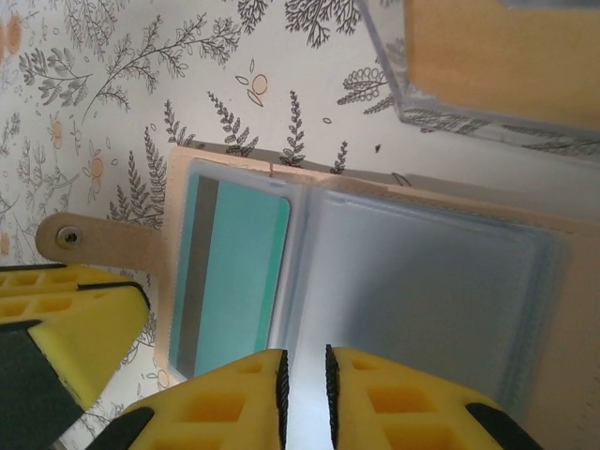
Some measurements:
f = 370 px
Question: I'd like to know the distance between the spot at <338, 249> and the spot at <292, 79>. Measure in m.
Answer: It's about 0.062 m.

Question: At what distance from the camera does the spot at <38, 284> appear, in m?
Answer: Somewhere near 0.138 m.

Question: What depth does the camera see the spot at <338, 249> at, in m?
Answer: Its depth is about 0.108 m.

Question: camera to the spot at <39, 258> distance pls
Measure in m.
Answer: That's 0.259 m.

